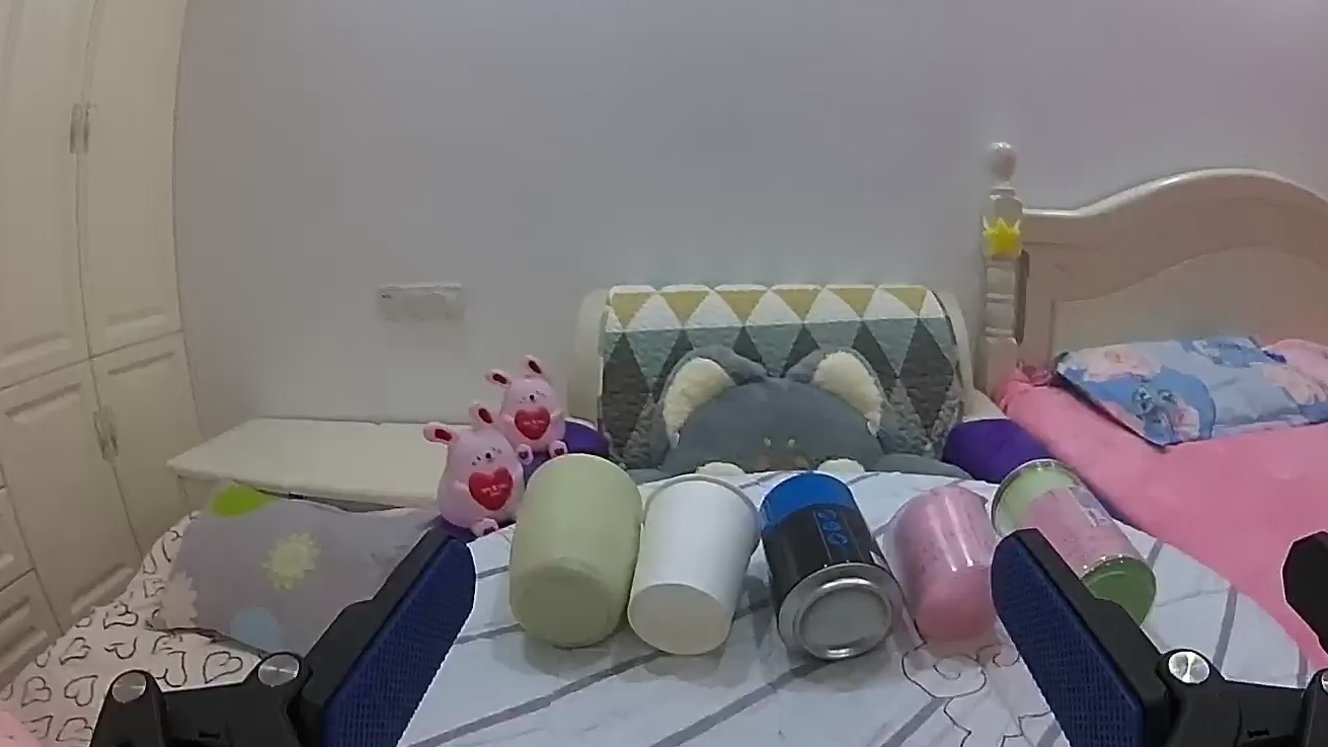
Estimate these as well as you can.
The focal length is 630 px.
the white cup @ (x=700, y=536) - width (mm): 56
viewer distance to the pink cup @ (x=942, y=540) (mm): 306
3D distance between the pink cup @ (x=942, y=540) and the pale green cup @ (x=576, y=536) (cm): 19
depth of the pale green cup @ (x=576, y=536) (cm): 31
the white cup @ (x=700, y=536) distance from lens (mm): 319
